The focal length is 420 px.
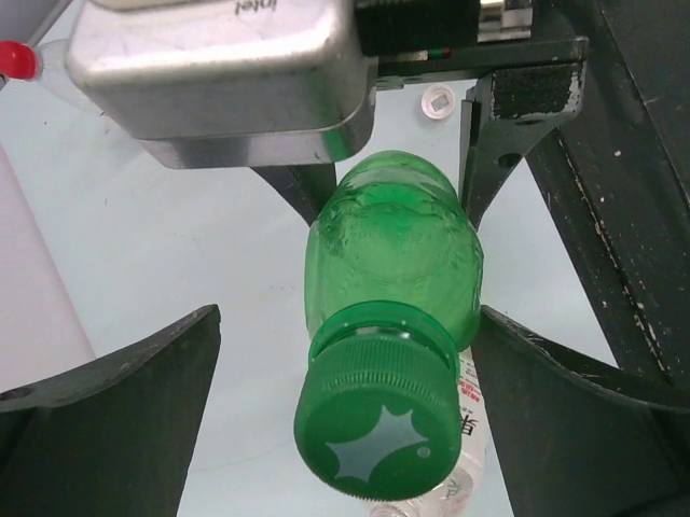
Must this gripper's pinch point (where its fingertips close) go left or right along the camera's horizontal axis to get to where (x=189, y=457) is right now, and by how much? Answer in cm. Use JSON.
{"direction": "left", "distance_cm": 4.5}

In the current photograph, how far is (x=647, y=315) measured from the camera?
35.5 cm

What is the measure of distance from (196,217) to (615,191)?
461 millimetres

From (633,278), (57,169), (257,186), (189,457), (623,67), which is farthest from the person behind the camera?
(57,169)

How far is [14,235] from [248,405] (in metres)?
0.469

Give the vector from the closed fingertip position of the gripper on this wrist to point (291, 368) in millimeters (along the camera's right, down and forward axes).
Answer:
(-69, 116, 376)

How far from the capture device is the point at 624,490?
0.068m

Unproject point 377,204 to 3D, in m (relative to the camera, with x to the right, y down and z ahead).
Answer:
(0.009, -0.017, 0.128)

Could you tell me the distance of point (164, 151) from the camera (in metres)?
0.075

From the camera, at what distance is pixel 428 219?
0.401 ft

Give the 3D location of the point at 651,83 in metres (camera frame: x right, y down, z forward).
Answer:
(0.235, -0.138, 0.323)

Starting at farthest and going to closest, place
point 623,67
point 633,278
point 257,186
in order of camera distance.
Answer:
1. point 257,186
2. point 633,278
3. point 623,67

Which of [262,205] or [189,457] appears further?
[262,205]

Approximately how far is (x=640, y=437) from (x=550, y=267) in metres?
0.352

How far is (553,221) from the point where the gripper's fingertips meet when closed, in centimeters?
29.7

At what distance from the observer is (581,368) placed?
0.291ft

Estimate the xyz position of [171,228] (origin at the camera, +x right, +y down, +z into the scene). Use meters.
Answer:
(-0.238, -0.044, 0.565)

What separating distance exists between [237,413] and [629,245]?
503mm

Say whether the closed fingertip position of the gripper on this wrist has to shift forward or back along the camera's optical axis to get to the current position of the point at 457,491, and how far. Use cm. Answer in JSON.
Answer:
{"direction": "forward", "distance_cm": 11.8}

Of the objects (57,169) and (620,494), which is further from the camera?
(57,169)

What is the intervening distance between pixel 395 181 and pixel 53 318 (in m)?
0.721

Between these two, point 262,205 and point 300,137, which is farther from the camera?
point 262,205

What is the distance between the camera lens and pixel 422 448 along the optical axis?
0.263ft

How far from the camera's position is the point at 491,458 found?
0.441 meters

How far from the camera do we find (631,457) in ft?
0.209

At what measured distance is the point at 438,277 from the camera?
113 mm

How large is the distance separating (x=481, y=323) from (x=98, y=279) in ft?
2.199
